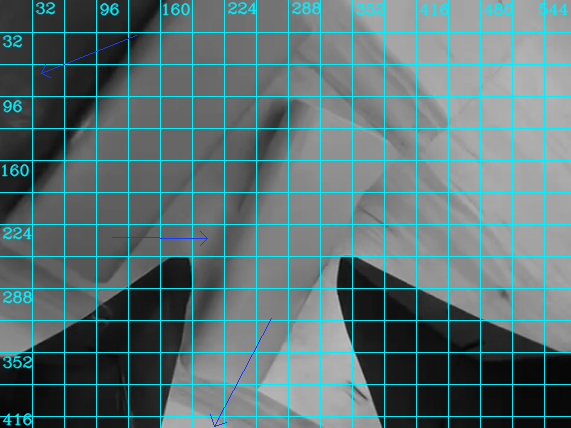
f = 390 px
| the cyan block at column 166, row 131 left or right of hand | left |
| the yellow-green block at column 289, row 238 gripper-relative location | right 0.003 m, up 0.016 m, back 0.007 m |
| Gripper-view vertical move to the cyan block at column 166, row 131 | up |
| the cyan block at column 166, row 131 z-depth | 0.081 m |
